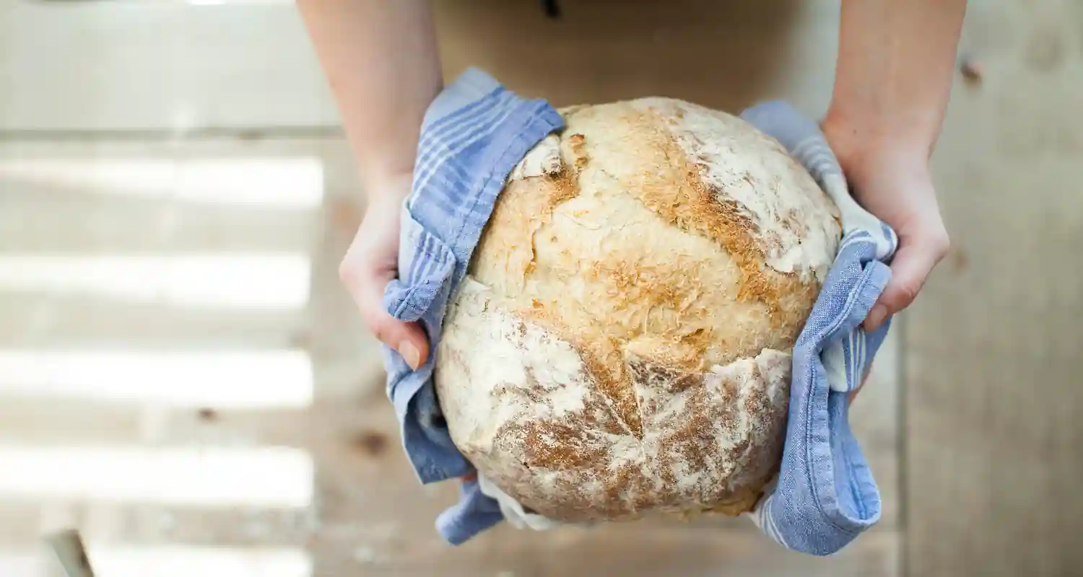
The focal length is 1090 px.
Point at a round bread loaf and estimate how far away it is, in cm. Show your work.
Location: (636, 316)
Edge pixels: (541, 514), (730, 115)
Apparent size = √((730 − 541)² + (514 − 115)²) = 441 px
Real size ≈ 24.5 cm
Distance from the camera = focal length × real size / apparent size = 1090 × 24.5 / 441 = 60.6 cm
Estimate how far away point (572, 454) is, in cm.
60.6
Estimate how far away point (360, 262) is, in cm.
68.3
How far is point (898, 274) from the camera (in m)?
0.655
